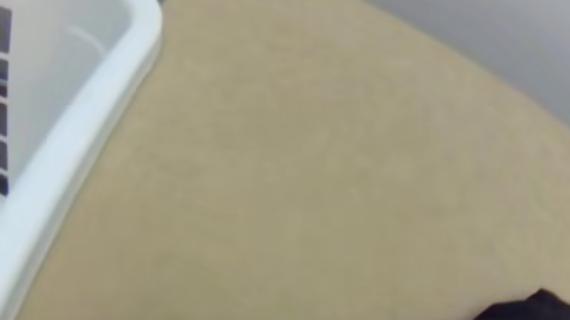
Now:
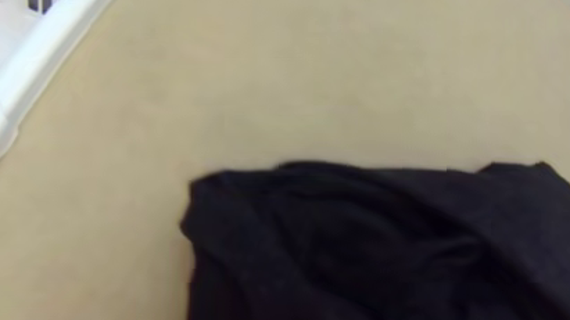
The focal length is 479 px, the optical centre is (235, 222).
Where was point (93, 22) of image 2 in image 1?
[65, 216]
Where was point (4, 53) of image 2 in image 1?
out of view
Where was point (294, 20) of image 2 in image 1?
[306, 191]
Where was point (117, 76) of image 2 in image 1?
[112, 295]
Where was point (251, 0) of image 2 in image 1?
[253, 171]
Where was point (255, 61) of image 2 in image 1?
[277, 253]
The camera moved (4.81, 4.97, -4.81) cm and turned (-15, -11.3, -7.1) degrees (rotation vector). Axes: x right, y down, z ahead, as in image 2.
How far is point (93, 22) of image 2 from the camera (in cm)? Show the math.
In image 1: (65, 216)
Lens distortion: too large to triangulate
Depth by eye ~ 23.1 cm
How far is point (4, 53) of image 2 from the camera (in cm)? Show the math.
In image 1: out of view, so can't triangulate
Depth by eye ~ 46.6 cm
